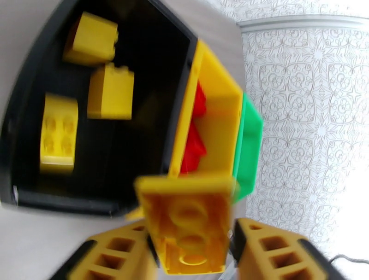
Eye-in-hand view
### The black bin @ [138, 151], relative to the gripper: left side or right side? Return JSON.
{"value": "left"}

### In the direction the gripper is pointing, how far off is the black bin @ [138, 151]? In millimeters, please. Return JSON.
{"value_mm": 72}

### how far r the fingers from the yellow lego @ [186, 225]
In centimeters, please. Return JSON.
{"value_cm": 3.3}

